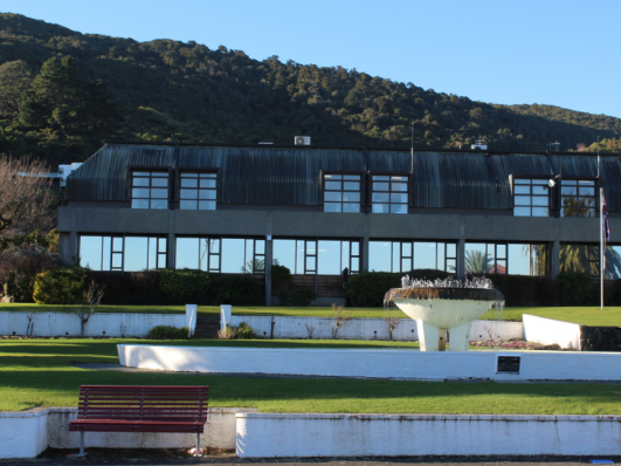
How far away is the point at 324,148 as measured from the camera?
120 feet

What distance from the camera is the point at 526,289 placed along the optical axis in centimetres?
3267

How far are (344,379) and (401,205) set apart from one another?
2292 cm

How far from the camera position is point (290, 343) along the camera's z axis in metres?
20.2

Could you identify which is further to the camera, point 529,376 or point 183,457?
point 529,376

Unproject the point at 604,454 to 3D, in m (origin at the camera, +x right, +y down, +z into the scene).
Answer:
(3.78, 2.85, 8.59)

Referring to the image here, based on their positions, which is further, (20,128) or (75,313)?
(20,128)

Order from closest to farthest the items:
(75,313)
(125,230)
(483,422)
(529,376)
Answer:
(483,422), (529,376), (75,313), (125,230)

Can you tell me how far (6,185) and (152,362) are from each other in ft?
92.0

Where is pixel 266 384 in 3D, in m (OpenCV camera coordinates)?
(-0.77, 2.64, 11.97)

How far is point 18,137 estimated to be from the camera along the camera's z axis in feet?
214

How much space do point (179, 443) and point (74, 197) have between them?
2814 centimetres

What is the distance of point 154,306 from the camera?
94.5 ft

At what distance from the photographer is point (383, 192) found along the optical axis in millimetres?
35223

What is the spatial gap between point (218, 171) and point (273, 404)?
26.5 meters

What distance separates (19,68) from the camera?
2947 inches

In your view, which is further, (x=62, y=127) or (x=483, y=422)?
(x=62, y=127)

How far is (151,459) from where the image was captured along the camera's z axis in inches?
345

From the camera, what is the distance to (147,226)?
34077 mm

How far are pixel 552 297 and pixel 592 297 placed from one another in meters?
2.08

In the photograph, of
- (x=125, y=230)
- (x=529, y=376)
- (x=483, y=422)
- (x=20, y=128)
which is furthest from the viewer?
(x=20, y=128)

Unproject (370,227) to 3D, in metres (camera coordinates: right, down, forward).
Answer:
(2.97, -0.26, 33.83)

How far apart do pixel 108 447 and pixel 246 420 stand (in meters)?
2.04
